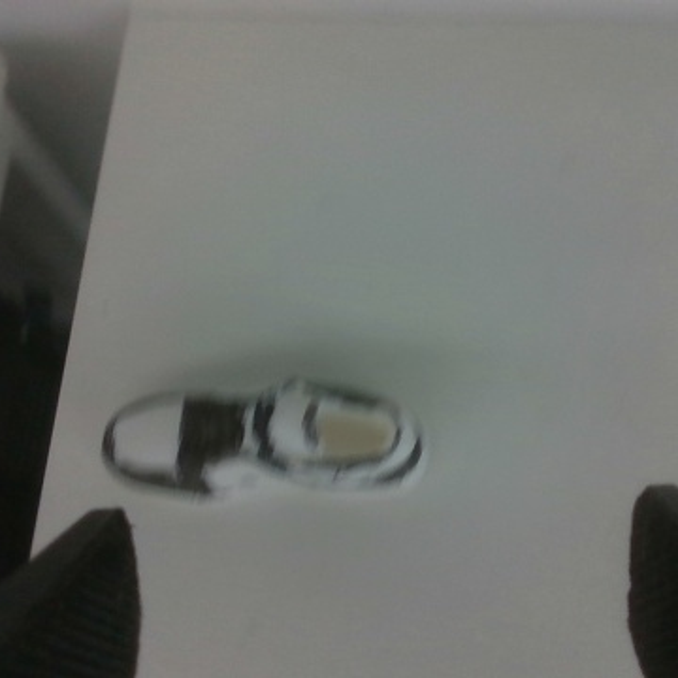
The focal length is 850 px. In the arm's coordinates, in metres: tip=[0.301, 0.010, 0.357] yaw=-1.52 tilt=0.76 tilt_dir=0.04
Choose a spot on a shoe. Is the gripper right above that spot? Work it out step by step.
Shoe: pixel (330, 435)
Going straight down, the gripper lands at: (379, 662)
Offset right in the picture ≈ -0.020 m
Offset up in the picture ≈ 0.097 m
Picture right, in the arm's axes = (cos(yaw), sin(yaw)) = (cos(-1.52), sin(-1.52)) = (0.051, -0.999)
Picture up, in the arm's axes = (-sin(yaw), cos(yaw)) = (0.999, 0.051)
Move = offset right · picture right + offset up · picture up = -0.020 · (0.051, -0.999) + 0.097 · (0.999, 0.051) = (0.096, 0.025) m
New position = tip + move = (0.301, 0.010) + (0.096, 0.025) = (0.397, 0.035) m
Length of the move = √(0.096² + 0.025²) = 0.099 m
Lined up (within 0.02 m)? 0.099 ≥ 0.02, so no
